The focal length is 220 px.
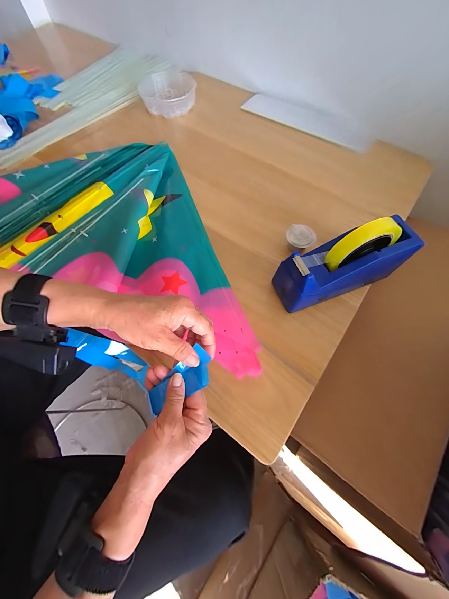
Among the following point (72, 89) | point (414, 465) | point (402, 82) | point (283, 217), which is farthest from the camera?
point (72, 89)

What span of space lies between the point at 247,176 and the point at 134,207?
0.889 feet

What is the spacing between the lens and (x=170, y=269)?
15.11 inches

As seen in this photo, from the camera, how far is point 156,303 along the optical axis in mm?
227

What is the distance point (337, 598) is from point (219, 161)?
895 mm

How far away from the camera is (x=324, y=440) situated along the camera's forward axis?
0.340 m

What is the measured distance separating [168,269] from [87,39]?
1.208 m

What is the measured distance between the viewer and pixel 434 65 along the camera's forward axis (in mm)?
492

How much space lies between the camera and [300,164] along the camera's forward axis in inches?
21.75

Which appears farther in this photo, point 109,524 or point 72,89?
point 72,89

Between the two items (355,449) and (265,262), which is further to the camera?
(265,262)

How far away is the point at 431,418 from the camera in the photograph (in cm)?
32.6

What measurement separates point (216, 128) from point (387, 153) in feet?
1.424

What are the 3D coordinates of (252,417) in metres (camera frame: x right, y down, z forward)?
(0.039, 0.164, 0.311)

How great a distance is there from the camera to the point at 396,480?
29.3 centimetres

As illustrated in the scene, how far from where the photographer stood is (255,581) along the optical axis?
0.408 m

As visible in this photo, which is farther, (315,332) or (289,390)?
(315,332)

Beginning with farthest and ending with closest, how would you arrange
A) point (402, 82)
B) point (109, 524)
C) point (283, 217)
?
point (402, 82) → point (283, 217) → point (109, 524)

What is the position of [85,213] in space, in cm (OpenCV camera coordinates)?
(-28.3, -17.6, 45.4)

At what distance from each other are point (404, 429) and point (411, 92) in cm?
75.3

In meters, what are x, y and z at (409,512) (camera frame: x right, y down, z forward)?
(0.230, 0.264, 0.277)

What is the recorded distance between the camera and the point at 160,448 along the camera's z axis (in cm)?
21.2

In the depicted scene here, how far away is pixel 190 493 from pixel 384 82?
935 mm
